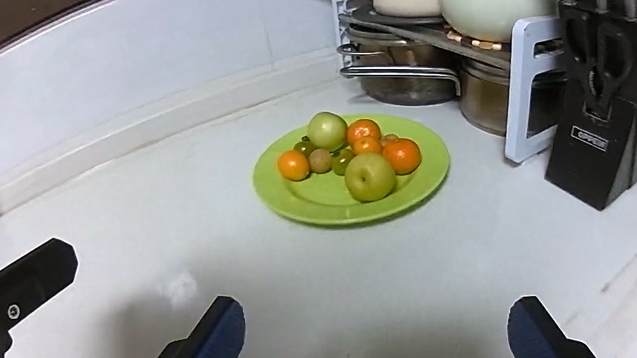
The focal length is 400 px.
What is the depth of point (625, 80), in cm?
28.3
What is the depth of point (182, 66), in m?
0.57
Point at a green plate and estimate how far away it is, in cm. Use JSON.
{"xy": [319, 201], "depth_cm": 40.9}
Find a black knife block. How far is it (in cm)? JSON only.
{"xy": [600, 155], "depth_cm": 34.6}
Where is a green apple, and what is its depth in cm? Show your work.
Pixel: (369, 172)
Opposite edges: (345, 185), (393, 169)
Size in the image = √((393 − 345)² + (185 − 169)²) = 51 px
Physical size ≈ 4.9 cm
Depth = focal length × physical size / size in the image = 400 × 4.9 / 51 = 38.4 cm
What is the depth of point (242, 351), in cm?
27.3
